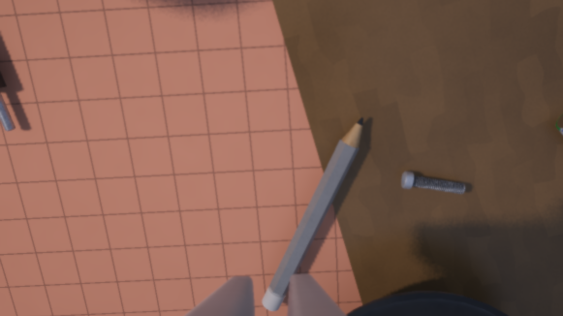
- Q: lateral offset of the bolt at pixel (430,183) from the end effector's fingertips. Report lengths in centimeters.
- 6.7 cm to the right.
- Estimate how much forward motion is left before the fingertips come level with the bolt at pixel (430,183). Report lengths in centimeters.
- About 6.8 cm.
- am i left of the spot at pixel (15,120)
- No.
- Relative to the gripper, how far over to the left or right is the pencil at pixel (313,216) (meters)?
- 0.015 m to the right.
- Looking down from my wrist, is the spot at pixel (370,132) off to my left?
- No.
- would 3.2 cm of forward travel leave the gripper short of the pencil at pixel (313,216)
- Yes.
